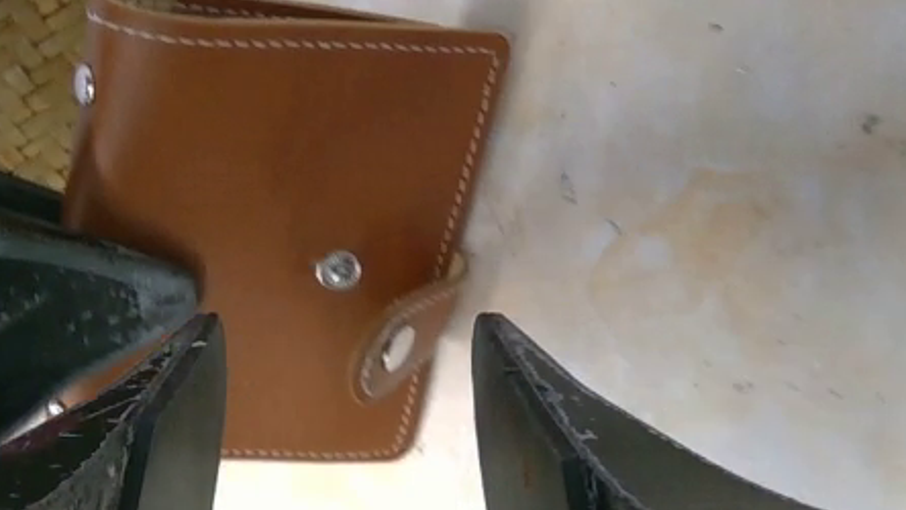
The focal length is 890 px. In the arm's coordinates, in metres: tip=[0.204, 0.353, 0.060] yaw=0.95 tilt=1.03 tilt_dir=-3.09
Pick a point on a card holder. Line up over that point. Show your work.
Card holder: at (286, 121)
Where the gripper would land: (517, 289)
Error right in the picture: about -0.016 m
Error up in the picture: about 0.035 m
Picture right, in the arm's axes = (cos(yaw), sin(yaw)) = (cos(0.95), sin(0.95)) = (0.582, 0.813)
Picture up, in the arm's axes = (-sin(yaw), cos(yaw)) = (-0.813, 0.582)
Move = error right * picture right + error up * picture up = -0.016 * (0.582, 0.813) + 0.035 * (-0.813, 0.582) = (-0.038, 0.007) m
New position = tip + move = (0.204, 0.353) + (-0.038, 0.007) = (0.166, 0.360) m
Length of the move = sqrt((-0.038)^2 + 0.007^2) = 0.039 m
Already lined up (within 0.02 m)? 0.039 >= 0.02, so no
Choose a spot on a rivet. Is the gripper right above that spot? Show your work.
Rivet: at (339, 266)
Where the gripper would land: (517, 289)
Error right in the picture: about -0.023 m
Error up in the picture: about 0.005 m
Picture right, in the arm's axes = (cos(yaw), sin(yaw)) = (cos(0.95), sin(0.95)) = (0.582, 0.813)
Picture up, in the arm's axes = (-sin(yaw), cos(yaw)) = (-0.813, 0.582)
Move = error right * picture right + error up * picture up = -0.023 * (0.582, 0.813) + 0.005 * (-0.813, 0.582) = (-0.017, -0.016) m
New position = tip + move = (0.204, 0.353) + (-0.017, -0.016) = (0.187, 0.337) m
Length of the move = sqrt((-0.017)^2 + (-0.016)^2) = 0.023 m
Lined up (within 0.02 m)? 0.023 >= 0.02, so no
